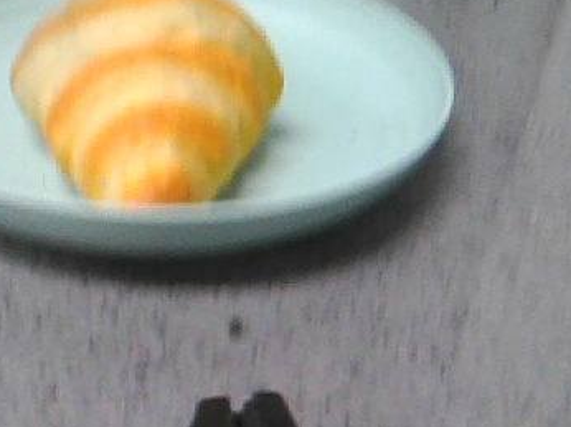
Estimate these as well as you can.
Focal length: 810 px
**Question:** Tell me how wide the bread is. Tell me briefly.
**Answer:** The true width of the bread is 7.4 centimetres.

